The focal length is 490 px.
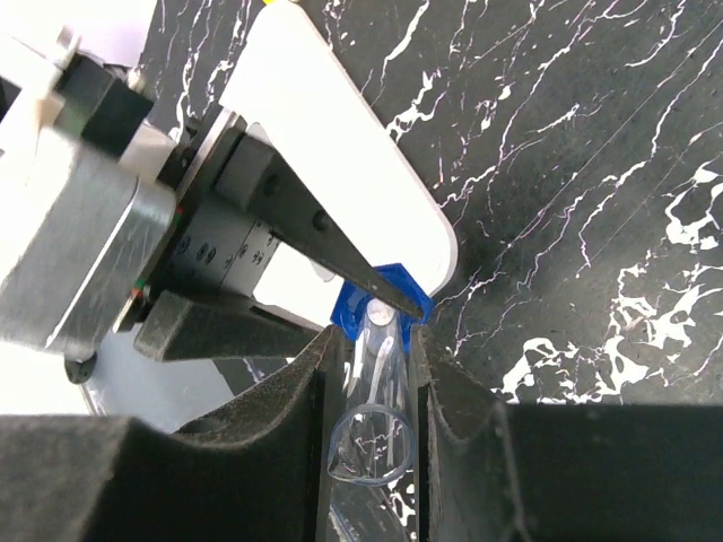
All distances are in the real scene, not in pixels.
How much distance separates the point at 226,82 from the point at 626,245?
1.357 feet

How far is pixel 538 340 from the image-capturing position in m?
0.304

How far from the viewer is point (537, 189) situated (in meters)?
0.293

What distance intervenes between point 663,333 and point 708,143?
0.330ft

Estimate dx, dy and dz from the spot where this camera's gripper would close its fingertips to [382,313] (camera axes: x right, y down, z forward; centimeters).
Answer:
(0.6, 0.1, 8.1)

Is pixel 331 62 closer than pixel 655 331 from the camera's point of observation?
No

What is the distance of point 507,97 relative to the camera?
300 mm

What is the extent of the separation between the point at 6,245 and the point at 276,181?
0.082 metres

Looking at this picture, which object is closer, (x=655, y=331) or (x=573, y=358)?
(x=655, y=331)

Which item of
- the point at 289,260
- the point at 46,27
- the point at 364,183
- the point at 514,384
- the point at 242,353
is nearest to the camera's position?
the point at 46,27

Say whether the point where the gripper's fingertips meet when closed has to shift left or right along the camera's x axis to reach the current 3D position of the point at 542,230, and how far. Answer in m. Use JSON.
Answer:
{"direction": "right", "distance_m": 0.107}

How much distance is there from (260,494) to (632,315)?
26.4 cm

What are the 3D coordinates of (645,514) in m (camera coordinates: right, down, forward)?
(0.017, 0.015, 0.028)

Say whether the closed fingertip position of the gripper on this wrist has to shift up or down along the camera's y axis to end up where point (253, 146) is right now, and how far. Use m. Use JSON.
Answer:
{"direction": "up", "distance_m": 0.058}

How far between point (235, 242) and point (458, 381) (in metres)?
0.122

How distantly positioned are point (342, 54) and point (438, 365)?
34.8 centimetres

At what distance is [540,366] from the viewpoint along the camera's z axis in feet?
0.999

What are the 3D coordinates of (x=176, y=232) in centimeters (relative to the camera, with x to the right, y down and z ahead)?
(-5.6, -1.2, 15.5)

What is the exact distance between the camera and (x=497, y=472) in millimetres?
37

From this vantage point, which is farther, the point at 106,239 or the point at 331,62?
the point at 331,62

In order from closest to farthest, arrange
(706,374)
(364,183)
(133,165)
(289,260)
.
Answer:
(133,165)
(706,374)
(364,183)
(289,260)

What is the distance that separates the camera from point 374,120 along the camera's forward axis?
37.2cm

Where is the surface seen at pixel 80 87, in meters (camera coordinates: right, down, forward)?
(-0.055, -0.036, 0.101)

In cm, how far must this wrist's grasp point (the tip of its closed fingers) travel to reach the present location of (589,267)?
18.2

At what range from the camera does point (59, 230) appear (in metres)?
0.098

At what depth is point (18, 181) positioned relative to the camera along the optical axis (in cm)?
9.6

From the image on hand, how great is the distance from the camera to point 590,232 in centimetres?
27.4
